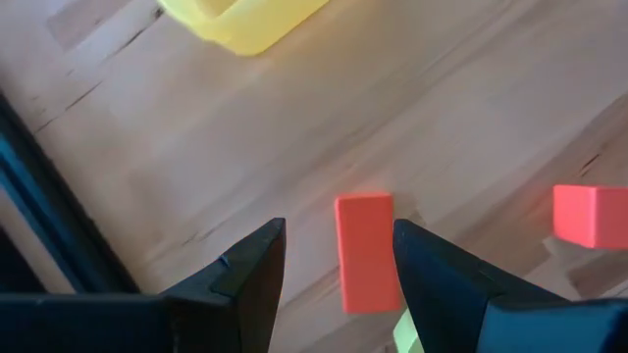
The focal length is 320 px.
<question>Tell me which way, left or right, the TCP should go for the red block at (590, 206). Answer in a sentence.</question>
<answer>With respect to the fingers, the red block at (590, 206) is located on the right.</answer>
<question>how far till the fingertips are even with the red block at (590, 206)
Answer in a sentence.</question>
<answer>Moving straight along its axis, the tool tip reaches the level of the red block at (590, 206) after 1.8 inches.</answer>
